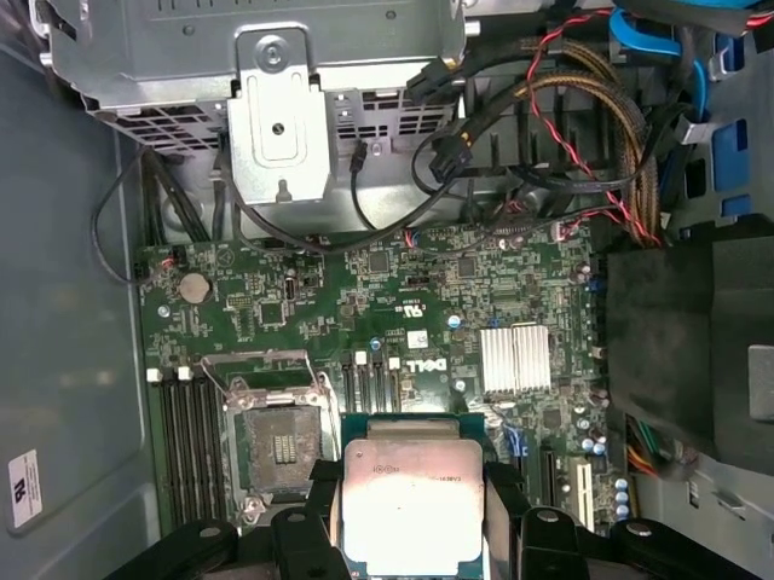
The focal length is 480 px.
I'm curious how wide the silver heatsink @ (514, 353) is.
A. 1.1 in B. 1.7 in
B
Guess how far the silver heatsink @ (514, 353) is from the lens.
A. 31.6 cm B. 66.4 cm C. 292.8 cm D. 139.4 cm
A
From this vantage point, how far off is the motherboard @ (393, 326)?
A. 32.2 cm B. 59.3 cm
A
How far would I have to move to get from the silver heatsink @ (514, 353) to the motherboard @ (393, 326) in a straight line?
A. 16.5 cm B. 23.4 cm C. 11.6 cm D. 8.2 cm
D
